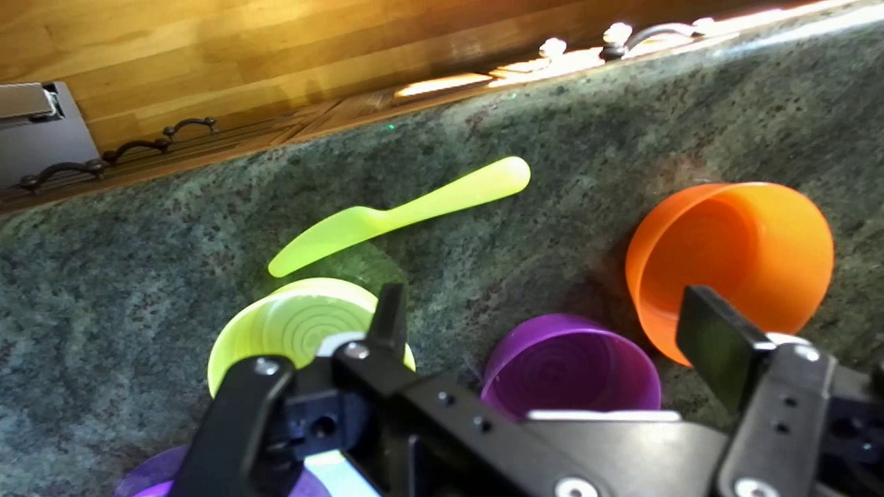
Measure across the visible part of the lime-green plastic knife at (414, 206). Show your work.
Real span ≈ 16.8 cm
Endpoints: (274, 256), (528, 166)
Span in pixels = √((528 - 274)² + (256 - 166)²) = 269 px
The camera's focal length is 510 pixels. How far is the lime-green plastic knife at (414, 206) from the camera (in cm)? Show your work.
Depth = focal length · real span / span in pixels = 510 · 16.8 / 269 = 31.9 cm
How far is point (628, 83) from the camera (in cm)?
30.2
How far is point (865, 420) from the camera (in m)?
0.11
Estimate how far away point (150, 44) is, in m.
1.10
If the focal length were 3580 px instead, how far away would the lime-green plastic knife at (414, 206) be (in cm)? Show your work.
Depth = focal length · real span / span in pixels = 3580 · 16.8 / 269 = 223.6 cm
